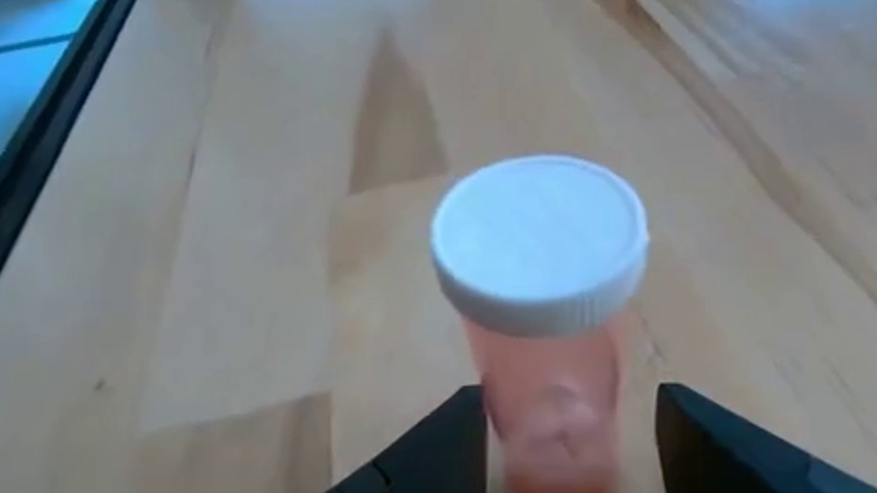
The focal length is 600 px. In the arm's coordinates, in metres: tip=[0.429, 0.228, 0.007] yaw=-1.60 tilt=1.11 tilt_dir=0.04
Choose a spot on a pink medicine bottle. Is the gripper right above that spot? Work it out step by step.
Pink medicine bottle: at (540, 229)
Spot straight below the gripper: (581, 406)
Gap right in the picture ~ -0.003 m
Gap up in the picture ~ -0.005 m (as if seen from straight overhead; perspective puts the point's pixel above the landing spot)
Picture right, in the arm's axes = (cos(yaw), sin(yaw)) = (cos(-1.60), sin(-1.60)) = (-0.029, -1.000)
Picture up, in the arm's axes = (-sin(yaw), cos(yaw)) = (1.000, -0.029)
Move = gap right * picture right + gap up * picture up = -0.003 * (-0.029, -1.000) + (-0.005) * (1.000, -0.029) = (-0.005, 0.003) m
New position = tip + move = (0.429, 0.228) + (-0.005, 0.003) = (0.424, 0.231) m
Distance to move = sqrt((-0.005)**2 + 0.003**2) = 0.006 m
Lined up (within 0.02 m)? 0.006 < 0.02, so yes
